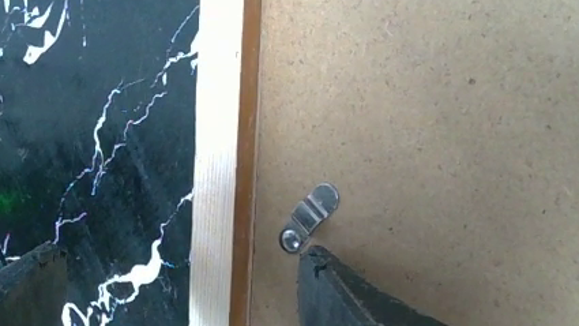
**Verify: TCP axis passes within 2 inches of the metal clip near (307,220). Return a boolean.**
true

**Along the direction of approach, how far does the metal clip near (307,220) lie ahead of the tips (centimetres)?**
0.9 centimetres from the fingertips.

